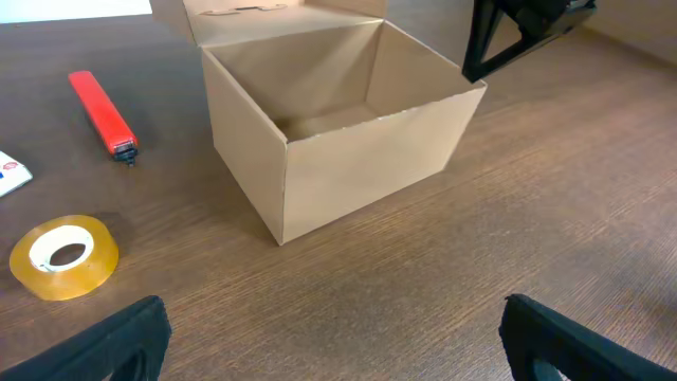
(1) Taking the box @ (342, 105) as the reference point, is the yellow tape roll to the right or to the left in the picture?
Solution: left
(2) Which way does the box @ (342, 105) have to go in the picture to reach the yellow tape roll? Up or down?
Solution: down
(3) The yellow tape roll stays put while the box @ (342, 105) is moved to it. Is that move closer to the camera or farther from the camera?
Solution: closer
